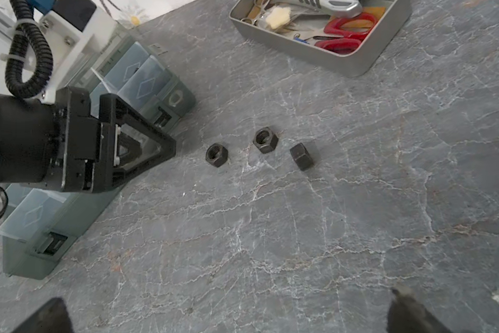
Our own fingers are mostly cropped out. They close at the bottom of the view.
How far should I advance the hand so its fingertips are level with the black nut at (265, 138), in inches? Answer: 8.8 inches from the fingertips.
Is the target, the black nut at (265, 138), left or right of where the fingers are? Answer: Confirmed: right.
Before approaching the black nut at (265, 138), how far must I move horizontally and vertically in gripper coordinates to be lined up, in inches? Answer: You'd move 1.6 inches right and 2.5 inches down.
